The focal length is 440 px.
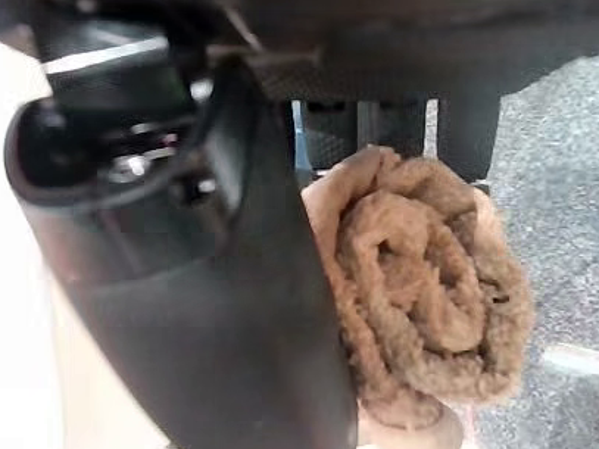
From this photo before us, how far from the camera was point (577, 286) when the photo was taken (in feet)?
1.445

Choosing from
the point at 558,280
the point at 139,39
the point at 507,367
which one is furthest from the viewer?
the point at 558,280

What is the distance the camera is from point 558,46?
0.057 meters

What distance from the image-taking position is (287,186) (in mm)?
71

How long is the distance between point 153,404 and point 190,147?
0.045 m

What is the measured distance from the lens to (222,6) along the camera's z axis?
0.054m

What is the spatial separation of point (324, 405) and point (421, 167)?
5.2cm

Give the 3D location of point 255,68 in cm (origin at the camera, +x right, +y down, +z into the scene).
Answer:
(-0.6, -2.3, 6.7)

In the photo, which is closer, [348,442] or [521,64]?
[521,64]

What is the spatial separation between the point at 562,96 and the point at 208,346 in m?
0.517

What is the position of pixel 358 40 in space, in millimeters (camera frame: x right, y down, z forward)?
(8, -24, 57)

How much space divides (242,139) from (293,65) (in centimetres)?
1.3

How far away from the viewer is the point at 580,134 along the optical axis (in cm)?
44.4

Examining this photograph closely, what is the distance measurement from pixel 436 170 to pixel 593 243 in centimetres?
43.9

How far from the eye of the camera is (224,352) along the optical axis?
0.071 m

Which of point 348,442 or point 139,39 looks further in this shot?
point 348,442

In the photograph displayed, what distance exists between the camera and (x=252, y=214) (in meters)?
0.064

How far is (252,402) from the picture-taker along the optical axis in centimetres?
7.8

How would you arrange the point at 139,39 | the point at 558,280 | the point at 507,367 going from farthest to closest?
the point at 558,280
the point at 507,367
the point at 139,39

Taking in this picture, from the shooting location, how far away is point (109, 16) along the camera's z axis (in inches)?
2.23

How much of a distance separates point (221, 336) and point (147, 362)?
1.2 centimetres

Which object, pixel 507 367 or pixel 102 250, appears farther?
pixel 507 367

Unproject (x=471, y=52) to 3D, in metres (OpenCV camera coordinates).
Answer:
(0.023, -0.024, 0.058)
